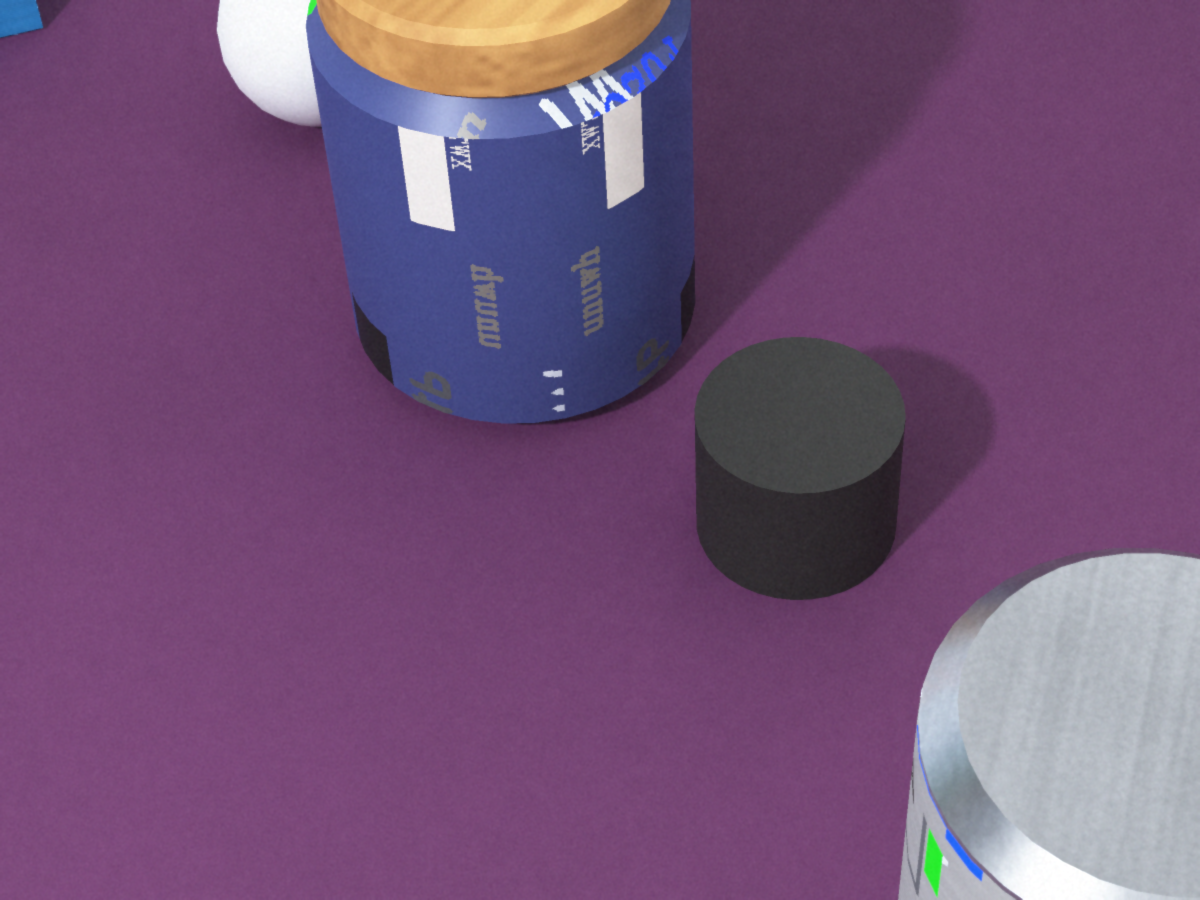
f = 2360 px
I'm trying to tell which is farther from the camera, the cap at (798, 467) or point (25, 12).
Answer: point (25, 12)
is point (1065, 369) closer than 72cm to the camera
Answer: yes
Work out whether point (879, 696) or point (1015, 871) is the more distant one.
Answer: point (879, 696)
